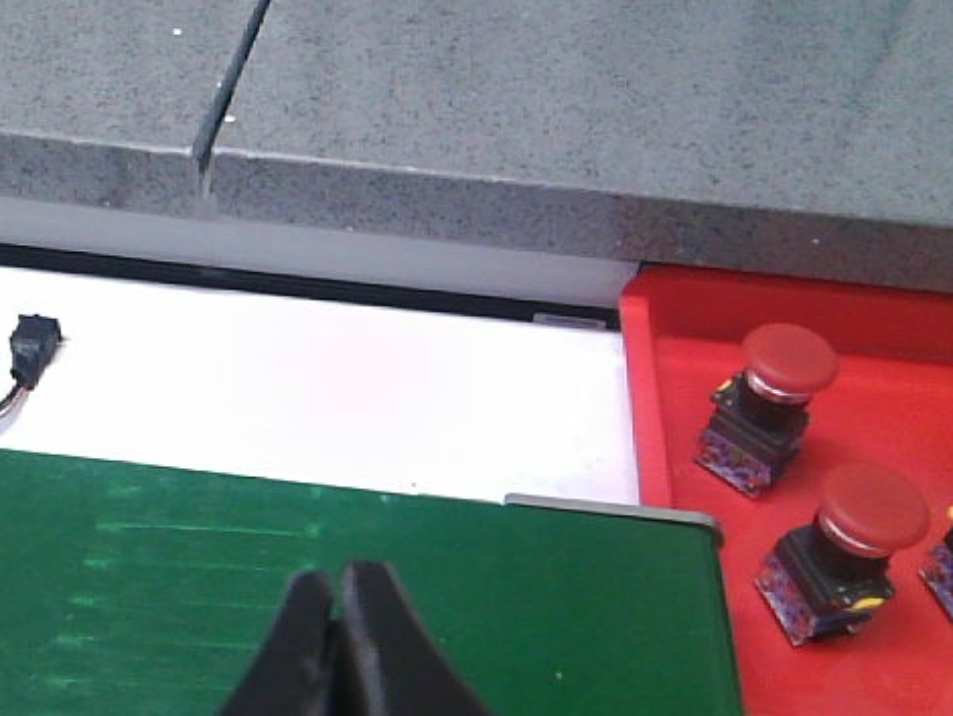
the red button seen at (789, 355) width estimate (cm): 3.5
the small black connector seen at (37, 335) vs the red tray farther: small black connector
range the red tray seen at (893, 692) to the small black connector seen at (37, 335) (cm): 40.4
